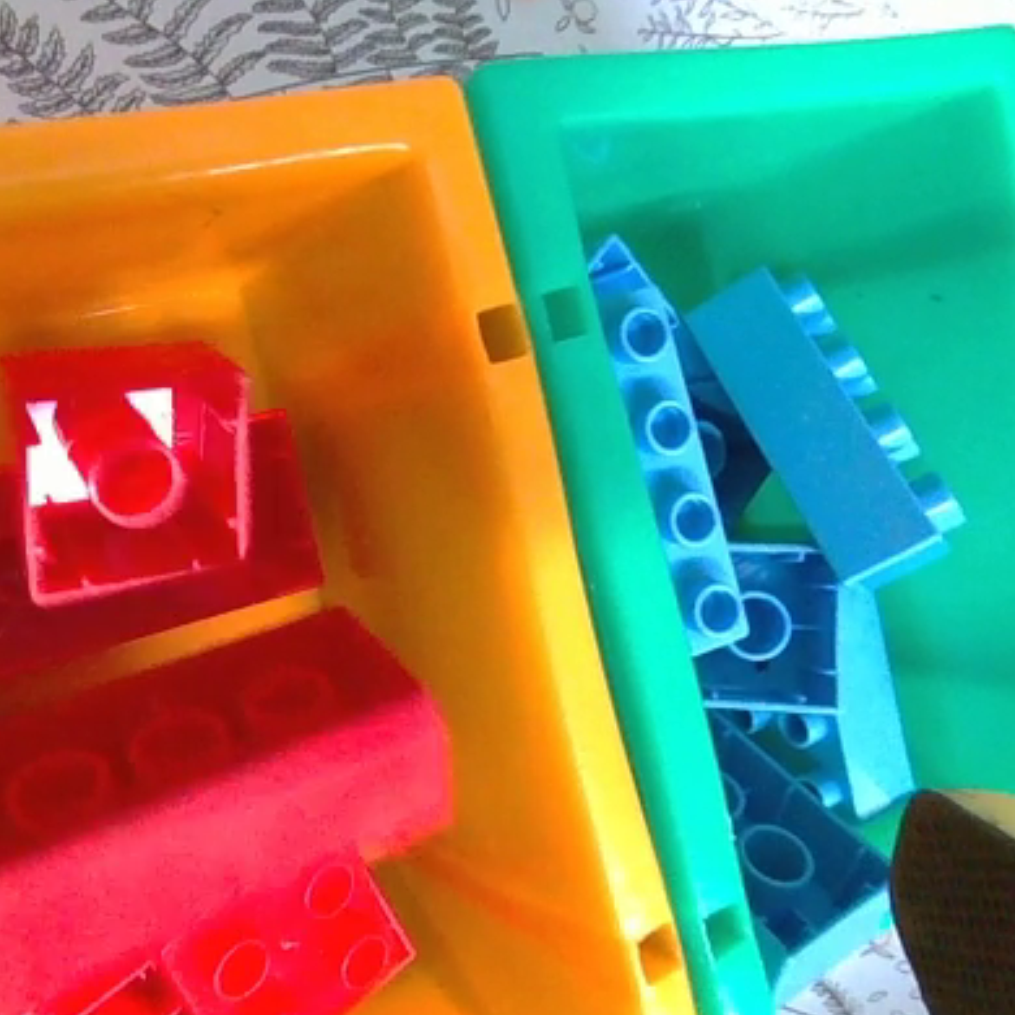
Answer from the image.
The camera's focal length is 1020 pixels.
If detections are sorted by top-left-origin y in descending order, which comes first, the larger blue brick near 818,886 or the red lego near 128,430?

the larger blue brick

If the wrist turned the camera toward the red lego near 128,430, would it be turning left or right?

left

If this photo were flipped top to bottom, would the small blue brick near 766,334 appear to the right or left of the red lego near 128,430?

right

